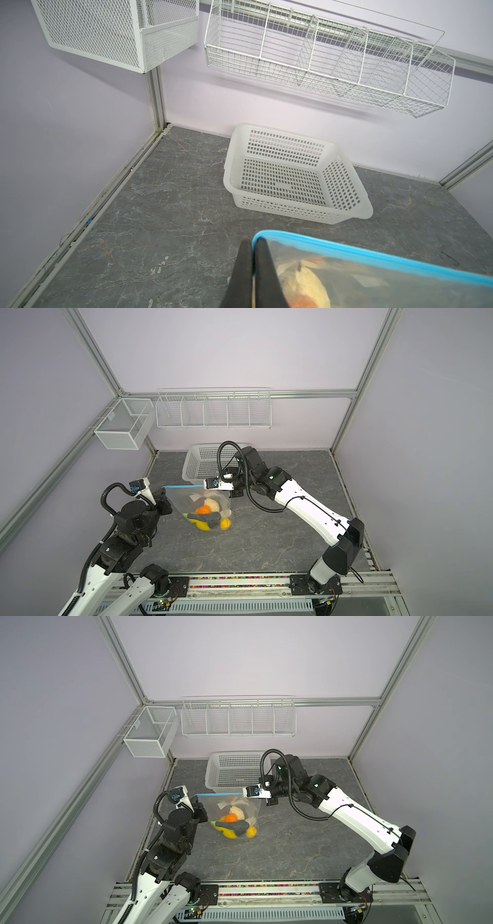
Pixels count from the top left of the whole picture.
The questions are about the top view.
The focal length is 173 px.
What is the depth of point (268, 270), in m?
0.070
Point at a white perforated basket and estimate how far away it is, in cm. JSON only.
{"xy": [344, 184], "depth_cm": 48.5}
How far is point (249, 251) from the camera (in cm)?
8.2
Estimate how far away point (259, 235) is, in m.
0.099
